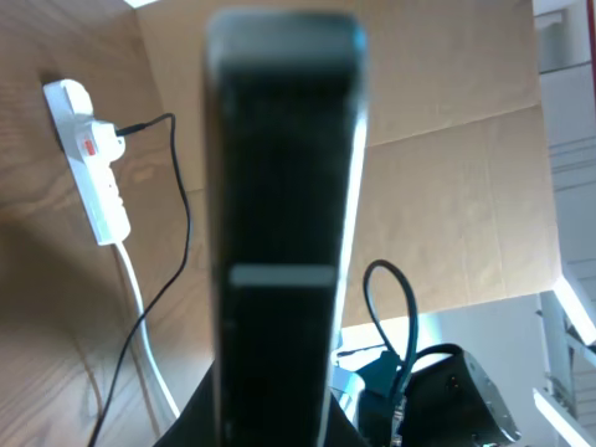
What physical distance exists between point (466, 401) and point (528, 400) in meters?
4.40

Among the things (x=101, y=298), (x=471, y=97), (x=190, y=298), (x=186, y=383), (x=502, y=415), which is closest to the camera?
(x=502, y=415)

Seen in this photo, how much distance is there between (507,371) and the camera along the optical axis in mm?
3787

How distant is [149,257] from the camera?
0.65 metres

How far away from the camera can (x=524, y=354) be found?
375.8 cm

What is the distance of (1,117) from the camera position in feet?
1.24

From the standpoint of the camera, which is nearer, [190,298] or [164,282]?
[164,282]

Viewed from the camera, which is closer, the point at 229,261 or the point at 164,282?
the point at 229,261

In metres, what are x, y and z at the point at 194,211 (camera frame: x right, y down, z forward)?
(-0.248, -0.028, 0.943)

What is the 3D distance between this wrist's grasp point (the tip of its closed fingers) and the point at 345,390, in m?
0.10

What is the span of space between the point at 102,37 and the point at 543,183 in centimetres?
92.4

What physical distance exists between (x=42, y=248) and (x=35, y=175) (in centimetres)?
8.1

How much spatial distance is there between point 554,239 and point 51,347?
3.232 feet

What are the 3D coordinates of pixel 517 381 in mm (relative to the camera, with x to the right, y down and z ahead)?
(1984, 1442, 3810)

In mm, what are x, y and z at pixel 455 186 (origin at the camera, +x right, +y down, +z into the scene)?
(342, -81, 914)

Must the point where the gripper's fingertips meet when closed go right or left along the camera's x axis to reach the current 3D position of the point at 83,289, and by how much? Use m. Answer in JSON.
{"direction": "left", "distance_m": 0.242}

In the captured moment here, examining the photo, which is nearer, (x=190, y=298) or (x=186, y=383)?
(x=186, y=383)

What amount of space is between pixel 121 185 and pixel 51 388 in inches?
12.69

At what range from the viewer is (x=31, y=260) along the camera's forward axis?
376 millimetres

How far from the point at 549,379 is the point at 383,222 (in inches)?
150.63

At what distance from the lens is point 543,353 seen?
3758mm

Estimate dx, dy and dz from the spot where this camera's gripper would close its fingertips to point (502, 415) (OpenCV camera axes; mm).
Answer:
(131, 82, 156)

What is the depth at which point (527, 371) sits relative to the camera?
3.79 meters

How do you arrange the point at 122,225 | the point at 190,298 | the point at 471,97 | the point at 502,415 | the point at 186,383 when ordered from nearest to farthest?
the point at 502,415 → the point at 122,225 → the point at 186,383 → the point at 190,298 → the point at 471,97

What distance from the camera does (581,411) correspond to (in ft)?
12.48

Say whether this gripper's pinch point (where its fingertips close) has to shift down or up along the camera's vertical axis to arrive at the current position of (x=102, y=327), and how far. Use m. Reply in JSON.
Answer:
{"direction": "down", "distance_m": 0.093}

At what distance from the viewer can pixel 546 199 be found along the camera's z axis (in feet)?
3.00
